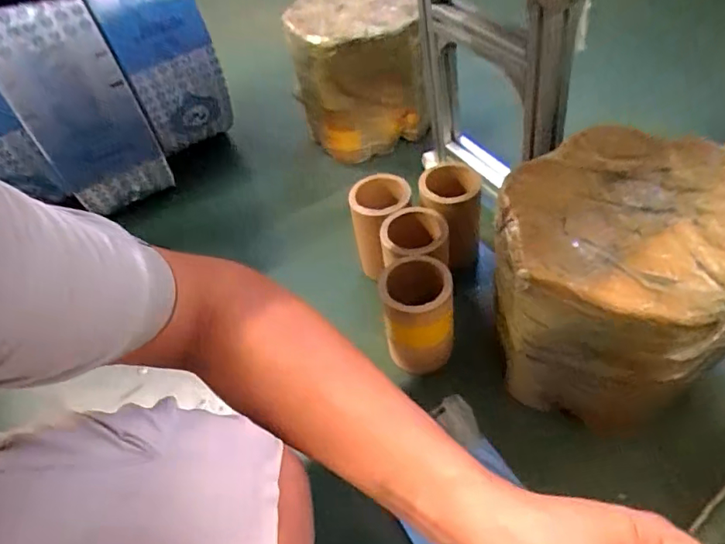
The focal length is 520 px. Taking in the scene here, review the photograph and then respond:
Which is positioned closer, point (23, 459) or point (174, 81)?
point (23, 459)

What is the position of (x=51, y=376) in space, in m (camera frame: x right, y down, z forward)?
(-0.171, 0.058, 0.291)

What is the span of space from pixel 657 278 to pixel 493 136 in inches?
30.50

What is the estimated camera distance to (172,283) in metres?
0.334

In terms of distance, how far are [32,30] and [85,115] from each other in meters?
0.124

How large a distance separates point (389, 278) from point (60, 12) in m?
0.603

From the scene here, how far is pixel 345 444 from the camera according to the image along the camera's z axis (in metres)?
0.307

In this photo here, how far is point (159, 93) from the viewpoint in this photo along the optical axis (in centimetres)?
98.8

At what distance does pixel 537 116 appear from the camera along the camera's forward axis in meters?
0.723

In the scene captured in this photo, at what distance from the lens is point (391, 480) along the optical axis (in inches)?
11.45

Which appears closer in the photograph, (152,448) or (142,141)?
(152,448)

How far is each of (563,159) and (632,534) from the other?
47.8 centimetres

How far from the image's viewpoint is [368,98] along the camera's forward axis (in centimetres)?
103.0

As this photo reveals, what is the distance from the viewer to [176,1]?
35.11 inches

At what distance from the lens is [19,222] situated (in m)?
0.260

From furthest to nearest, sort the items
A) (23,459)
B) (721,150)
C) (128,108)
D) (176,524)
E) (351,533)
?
(128,108) → (351,533) → (721,150) → (23,459) → (176,524)

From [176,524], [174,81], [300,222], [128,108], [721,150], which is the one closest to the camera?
[176,524]

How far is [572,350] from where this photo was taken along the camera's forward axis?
0.563 m

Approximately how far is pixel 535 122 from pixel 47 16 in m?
0.702

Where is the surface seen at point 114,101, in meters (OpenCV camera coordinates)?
(-0.382, -0.263, 0.827)

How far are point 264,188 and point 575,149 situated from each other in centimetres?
80.7

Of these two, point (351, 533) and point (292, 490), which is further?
point (351, 533)

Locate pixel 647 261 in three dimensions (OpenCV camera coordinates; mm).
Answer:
(274, -10, 490)
